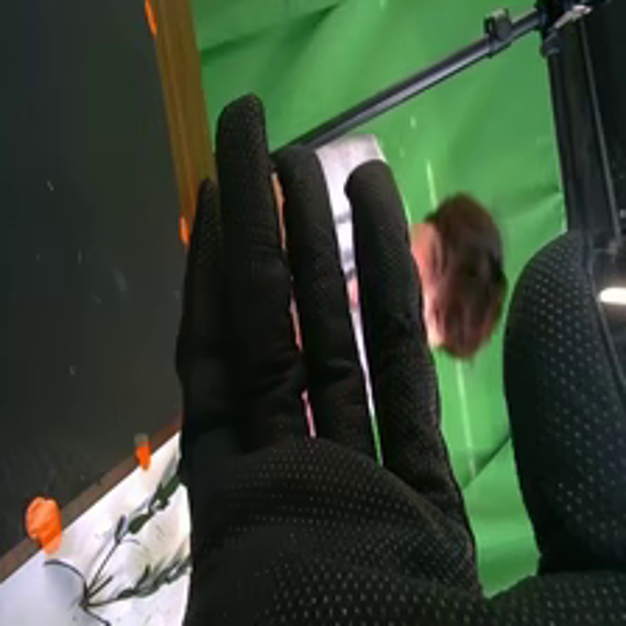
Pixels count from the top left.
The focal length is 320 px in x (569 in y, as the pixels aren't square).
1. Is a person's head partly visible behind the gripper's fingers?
Yes, it is.
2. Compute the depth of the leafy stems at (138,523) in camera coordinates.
Roughly 25.3 centimeters.
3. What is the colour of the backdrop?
Green.
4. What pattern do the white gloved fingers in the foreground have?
The gloved fingers are black rather than white, and they have a pattern of small dots.
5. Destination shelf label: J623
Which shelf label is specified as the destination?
J623.
